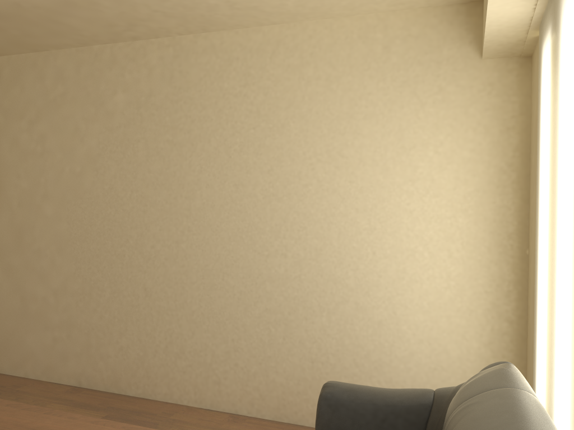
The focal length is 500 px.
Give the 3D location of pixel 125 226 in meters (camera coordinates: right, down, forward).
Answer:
(-1.37, 0.10, 4.21)

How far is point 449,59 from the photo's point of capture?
3395 millimetres

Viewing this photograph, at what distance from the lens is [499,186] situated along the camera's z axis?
128 inches

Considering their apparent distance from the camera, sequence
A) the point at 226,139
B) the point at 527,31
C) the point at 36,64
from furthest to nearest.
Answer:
1. the point at 36,64
2. the point at 226,139
3. the point at 527,31

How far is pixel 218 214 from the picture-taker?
12.9 feet

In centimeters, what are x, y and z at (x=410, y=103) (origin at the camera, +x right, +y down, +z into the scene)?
(86, -78, 347)

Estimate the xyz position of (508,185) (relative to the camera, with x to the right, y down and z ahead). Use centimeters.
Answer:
(144, -19, 323)

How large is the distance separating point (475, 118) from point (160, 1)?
7.65ft

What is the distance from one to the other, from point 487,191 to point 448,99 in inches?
26.7

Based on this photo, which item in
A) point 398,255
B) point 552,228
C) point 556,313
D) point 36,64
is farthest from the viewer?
point 36,64

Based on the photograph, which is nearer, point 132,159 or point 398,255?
point 398,255

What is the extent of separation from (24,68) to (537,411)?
4977mm

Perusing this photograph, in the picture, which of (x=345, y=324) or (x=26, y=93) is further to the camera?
(x=26, y=93)

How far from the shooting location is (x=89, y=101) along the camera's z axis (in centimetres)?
441

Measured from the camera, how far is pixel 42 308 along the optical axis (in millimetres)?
4472

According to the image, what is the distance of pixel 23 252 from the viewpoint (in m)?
4.58

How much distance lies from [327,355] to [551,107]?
2.18 meters

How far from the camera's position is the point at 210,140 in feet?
13.1

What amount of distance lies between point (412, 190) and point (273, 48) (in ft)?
5.02

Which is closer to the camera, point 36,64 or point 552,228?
point 552,228

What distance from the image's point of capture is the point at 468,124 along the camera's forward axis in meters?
3.33

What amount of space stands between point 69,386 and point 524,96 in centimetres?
423

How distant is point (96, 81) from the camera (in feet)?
14.4
